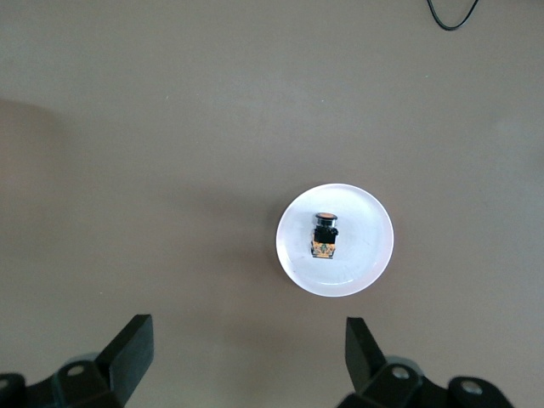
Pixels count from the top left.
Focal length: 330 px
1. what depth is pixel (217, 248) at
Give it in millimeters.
Maybe 547 millimeters.
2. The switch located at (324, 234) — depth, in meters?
Depth: 0.502 meters.
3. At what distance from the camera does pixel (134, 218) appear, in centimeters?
It's 54.3 centimeters away.
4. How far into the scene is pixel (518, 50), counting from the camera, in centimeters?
The depth is 48.4 centimeters.
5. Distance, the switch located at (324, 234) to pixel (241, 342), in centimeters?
Roughly 24.6 centimeters in a straight line.
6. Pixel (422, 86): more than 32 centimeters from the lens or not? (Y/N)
Y
